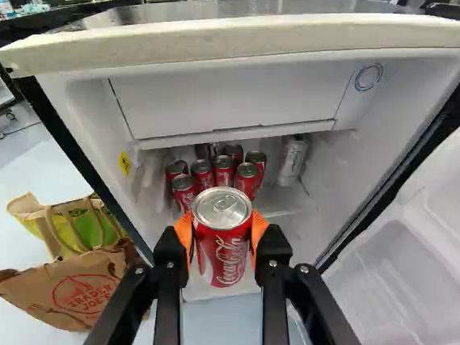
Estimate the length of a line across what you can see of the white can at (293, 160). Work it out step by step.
Physical span ≈ 5.7 cm
Endpoints: (281, 158), (303, 162)
Span in pixels = sqrt((303 - 281)^2 + (162 - 158)^2) = 22 px
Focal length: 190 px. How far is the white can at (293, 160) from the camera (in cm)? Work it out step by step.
Distance from the camera = focal length * physical span / span in pixels = 190 * 5.7 / 22 = 49.2 cm
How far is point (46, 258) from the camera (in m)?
0.850
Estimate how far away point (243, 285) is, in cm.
72.4
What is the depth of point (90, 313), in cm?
60.8
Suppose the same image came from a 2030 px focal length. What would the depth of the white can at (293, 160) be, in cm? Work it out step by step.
Distance from the camera = focal length * physical span / span in pixels = 2030 * 5.7 / 22 = 526.0 cm
